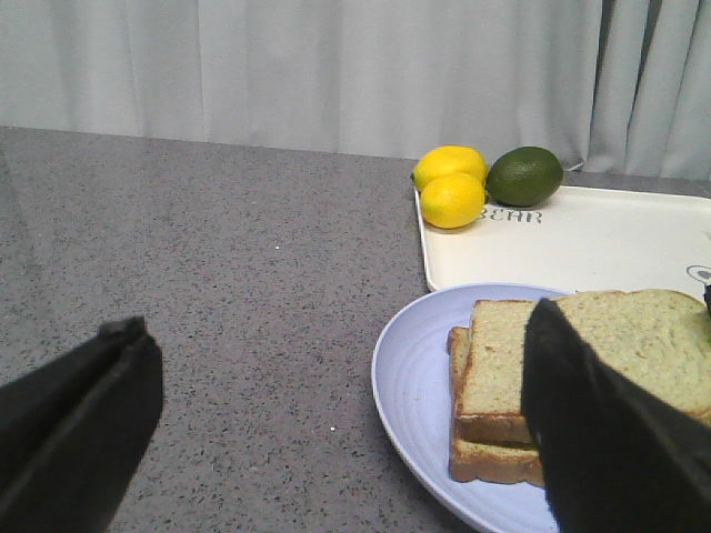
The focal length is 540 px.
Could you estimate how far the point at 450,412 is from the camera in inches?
13.50

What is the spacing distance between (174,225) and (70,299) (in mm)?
138

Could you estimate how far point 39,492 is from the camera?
2.59 inches

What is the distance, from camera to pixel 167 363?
0.369 meters

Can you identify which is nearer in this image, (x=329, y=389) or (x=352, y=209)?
(x=329, y=389)

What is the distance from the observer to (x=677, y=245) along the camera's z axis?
0.575 m

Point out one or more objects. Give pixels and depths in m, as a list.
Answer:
- plate [411, 379]: 0.363 m
- lime [524, 177]: 0.599 m

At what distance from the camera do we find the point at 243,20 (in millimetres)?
674

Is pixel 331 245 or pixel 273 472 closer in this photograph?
pixel 273 472

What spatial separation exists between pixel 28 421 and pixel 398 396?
0.294 meters

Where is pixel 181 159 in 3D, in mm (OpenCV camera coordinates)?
(-224, -106, 699)

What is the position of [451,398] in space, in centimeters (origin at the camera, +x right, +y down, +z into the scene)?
(6.1, 10.0, 34.9)

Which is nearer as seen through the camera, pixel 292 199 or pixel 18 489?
pixel 18 489

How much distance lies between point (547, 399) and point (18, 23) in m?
0.804

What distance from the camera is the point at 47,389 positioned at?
7.1 cm

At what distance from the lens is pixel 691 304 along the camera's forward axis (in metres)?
0.344

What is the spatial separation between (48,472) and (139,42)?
0.722 meters

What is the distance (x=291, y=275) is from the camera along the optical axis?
0.476m
